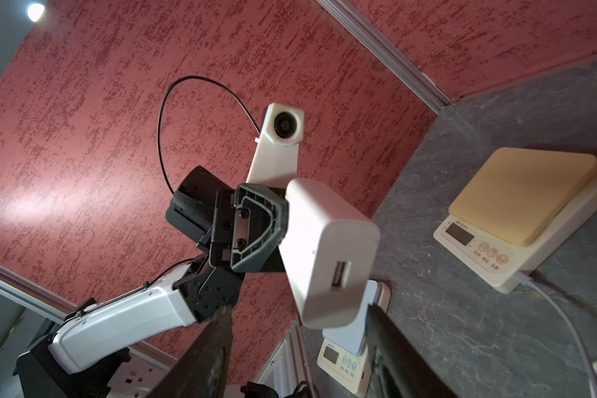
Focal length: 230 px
[INFO] jaw tips to the beige-topped scale at column 523, row 205 forward along the gripper's pointing direction: 7.4 in
[INFO] left or right from the fingertips to the beige-topped scale at column 523, row 205: Right
